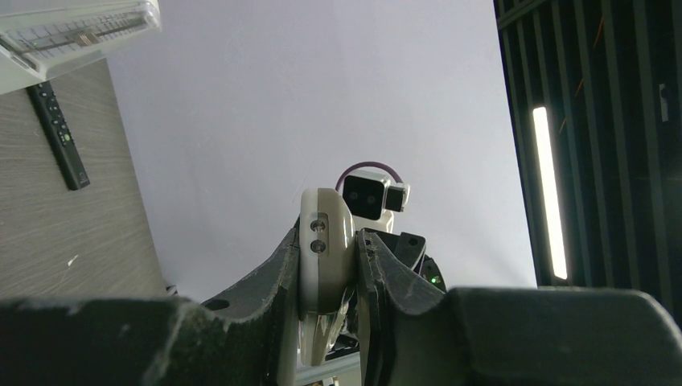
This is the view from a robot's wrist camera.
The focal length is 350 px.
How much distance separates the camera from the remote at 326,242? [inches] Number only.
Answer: 5
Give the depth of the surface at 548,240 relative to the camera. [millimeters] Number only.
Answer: 2499
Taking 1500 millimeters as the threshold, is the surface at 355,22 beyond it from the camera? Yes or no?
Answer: No
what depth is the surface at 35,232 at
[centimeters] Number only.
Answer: 40
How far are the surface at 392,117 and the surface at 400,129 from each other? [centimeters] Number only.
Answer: 4
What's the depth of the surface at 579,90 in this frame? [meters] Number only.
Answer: 2.05
